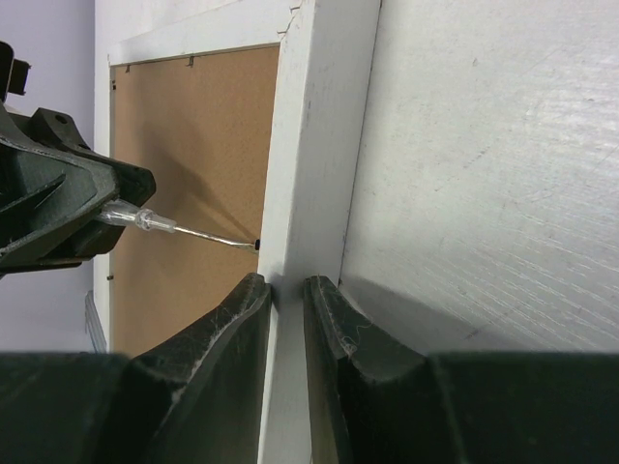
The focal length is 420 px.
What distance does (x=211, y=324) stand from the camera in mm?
93

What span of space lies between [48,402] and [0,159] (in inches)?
9.81

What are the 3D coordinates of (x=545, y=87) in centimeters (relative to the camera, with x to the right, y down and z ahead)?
(5.3, -3.3, 9.5)

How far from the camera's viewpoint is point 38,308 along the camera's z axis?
0.730m

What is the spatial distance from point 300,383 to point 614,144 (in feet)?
0.404

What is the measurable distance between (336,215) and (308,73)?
0.155 feet

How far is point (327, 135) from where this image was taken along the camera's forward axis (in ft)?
0.447

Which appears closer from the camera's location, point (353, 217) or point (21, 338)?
point (353, 217)

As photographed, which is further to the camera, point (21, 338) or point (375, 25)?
point (21, 338)

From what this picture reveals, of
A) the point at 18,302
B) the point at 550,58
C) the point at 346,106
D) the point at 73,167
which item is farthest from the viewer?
the point at 18,302

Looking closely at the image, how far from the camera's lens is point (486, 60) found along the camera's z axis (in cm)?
10.6

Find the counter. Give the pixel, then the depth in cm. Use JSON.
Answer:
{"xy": [516, 193], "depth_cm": 10.2}

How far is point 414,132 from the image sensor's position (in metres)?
0.126

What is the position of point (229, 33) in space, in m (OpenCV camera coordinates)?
(-0.034, -0.084, 0.175)

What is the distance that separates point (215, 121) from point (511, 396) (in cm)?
19.4

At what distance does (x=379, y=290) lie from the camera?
14.2 centimetres

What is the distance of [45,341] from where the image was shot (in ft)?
2.486

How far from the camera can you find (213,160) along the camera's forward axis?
0.684 ft
